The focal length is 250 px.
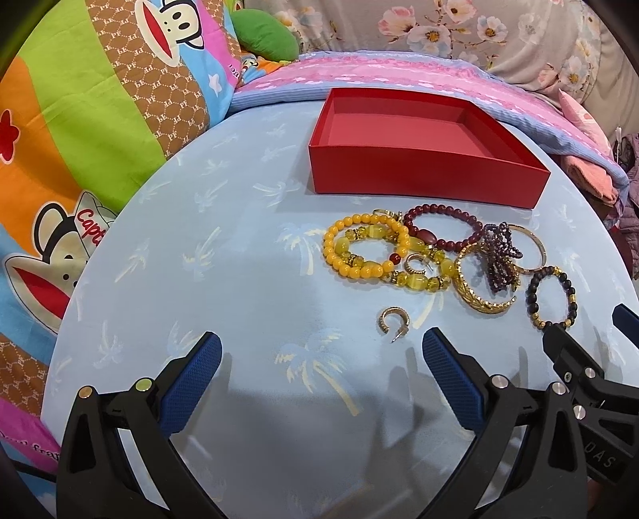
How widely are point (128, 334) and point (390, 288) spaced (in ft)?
0.651

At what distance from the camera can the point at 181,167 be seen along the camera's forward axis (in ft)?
0.970

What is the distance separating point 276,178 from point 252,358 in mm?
184

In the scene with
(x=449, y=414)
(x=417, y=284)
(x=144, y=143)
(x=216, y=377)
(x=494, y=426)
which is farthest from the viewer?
(x=144, y=143)

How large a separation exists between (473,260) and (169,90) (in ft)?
1.528

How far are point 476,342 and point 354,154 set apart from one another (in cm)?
16.2

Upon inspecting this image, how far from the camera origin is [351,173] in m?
0.197

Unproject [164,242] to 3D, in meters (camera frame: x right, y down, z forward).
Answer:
(-0.148, -0.016, 0.201)

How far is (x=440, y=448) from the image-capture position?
87 mm

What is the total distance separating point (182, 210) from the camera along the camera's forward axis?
22.9 cm

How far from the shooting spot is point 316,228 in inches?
7.60

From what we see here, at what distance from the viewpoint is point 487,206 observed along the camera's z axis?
0.195 meters

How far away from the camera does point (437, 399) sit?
0.343 ft

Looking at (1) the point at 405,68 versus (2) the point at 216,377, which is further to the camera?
(1) the point at 405,68

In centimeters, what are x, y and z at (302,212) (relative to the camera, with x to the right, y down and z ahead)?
(-1.4, -4.0, 20.7)

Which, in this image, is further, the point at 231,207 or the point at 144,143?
the point at 144,143

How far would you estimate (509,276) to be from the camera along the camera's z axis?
0.446 ft
